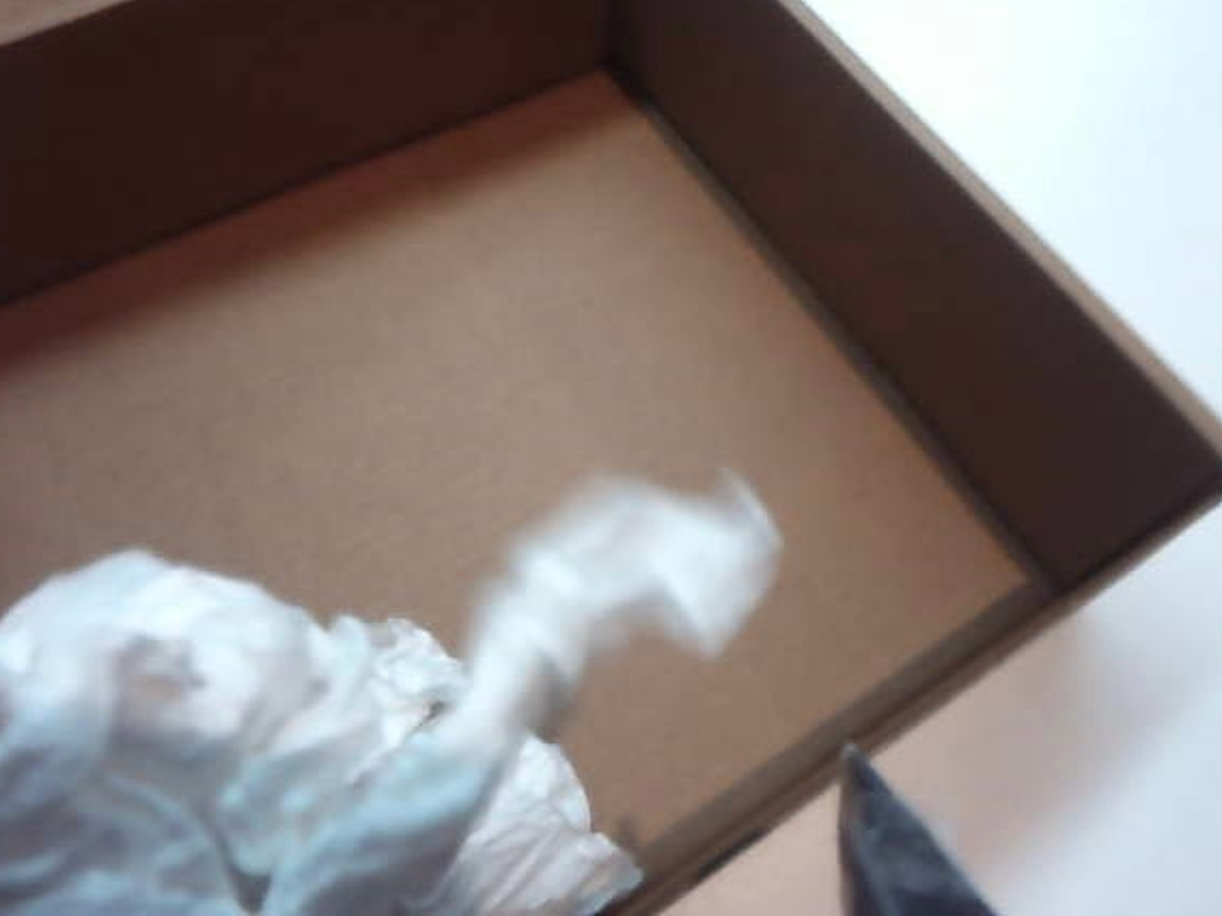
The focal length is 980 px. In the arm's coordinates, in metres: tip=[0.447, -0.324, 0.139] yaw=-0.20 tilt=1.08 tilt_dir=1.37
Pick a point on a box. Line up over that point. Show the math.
Box: at (378, 214)
Spot straight below the gripper: (574, 884)
Offset right in the image ~ -0.058 m
Offset up in the image ~ 0.150 m
Image right, in the arm's axes = (cos(yaw), sin(yaw)) = (cos(-0.20), sin(-0.20)) = (0.980, -0.199)
Image up, in the arm's axes = (-sin(yaw), cos(yaw)) = (0.199, 0.980)
Move = offset right * image right + offset up * image up = -0.058 * (0.980, -0.199) + 0.150 * (0.199, 0.980) = (-0.027, 0.159) m
New position = tip + move = (0.447, -0.324) + (-0.027, 0.159) = (0.420, -0.165) m
Distance to move = sqrt((-0.027)**2 + 0.159**2) = 0.161 m
Lined up before the move (within 0.02 m)? 0.161 >= 0.02, so no
